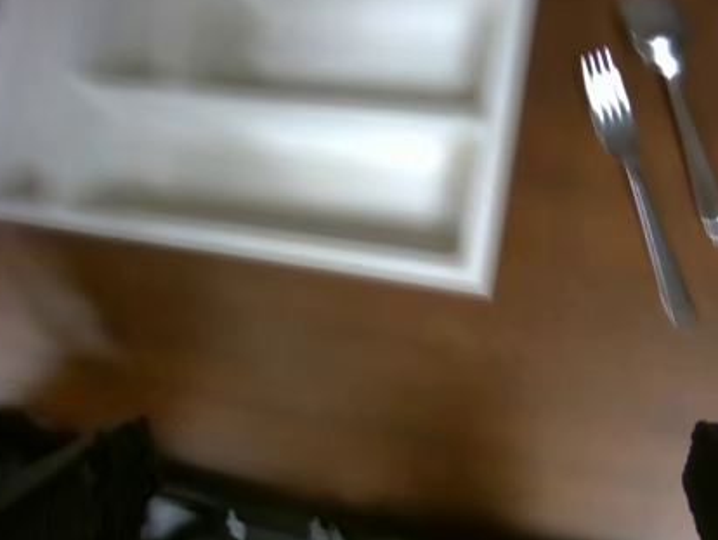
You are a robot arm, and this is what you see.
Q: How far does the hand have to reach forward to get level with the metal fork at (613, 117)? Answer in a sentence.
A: Projected onto the approach axis, the distance from the fingertips to the metal fork at (613, 117) comes to 33.7 cm.
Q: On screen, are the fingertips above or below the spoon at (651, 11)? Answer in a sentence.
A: The fingertips appear below the spoon at (651, 11) in the camera image.
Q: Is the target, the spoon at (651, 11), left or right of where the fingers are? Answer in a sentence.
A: Relative to my fingers, the spoon at (651, 11) is on my right.
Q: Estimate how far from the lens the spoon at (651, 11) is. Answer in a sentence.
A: The picture puts the spoon at (651, 11) at a depth of 40.6 cm.
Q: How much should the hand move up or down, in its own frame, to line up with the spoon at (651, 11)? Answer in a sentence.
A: The up/down move of the end effector in its own frame that lines it up with the spoon at (651, 11) is 5.5 cm up.
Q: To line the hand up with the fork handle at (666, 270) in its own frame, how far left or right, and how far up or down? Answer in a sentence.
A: In the tool frame, pointing the fingers straight at the fork handle at (666, 270) calls for a shift of 17.6 cm right and 10.9 cm down.
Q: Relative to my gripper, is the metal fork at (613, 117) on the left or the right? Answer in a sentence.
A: Relative to my fingers, the metal fork at (613, 117) is on my right.
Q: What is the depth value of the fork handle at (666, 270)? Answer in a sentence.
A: The z-distance from the camera to the fork handle at (666, 270) is 39.3 cm.
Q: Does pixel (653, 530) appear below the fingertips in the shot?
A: Yes.
